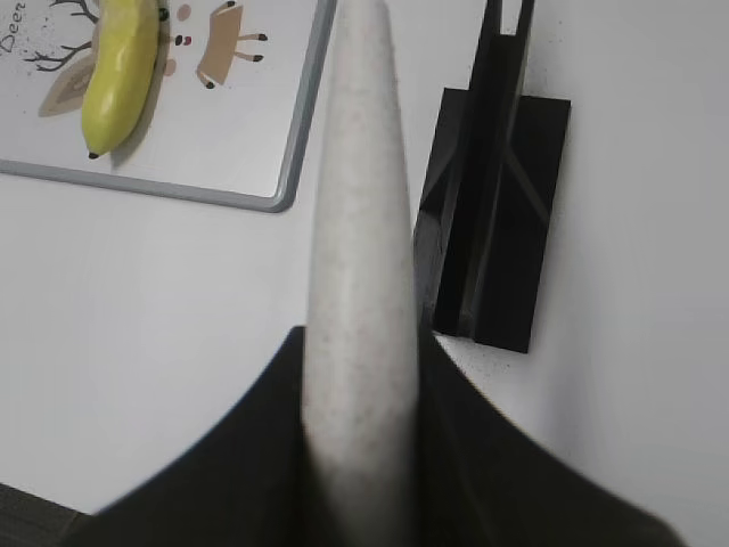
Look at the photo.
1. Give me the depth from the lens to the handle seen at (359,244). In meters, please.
0.09 m.
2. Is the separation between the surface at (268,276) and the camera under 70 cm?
Yes.
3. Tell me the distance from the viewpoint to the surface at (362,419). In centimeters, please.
9 cm.
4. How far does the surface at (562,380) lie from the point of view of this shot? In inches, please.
12 in.
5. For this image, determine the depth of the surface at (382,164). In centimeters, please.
10 cm.
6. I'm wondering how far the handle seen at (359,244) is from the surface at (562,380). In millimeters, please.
261 mm.
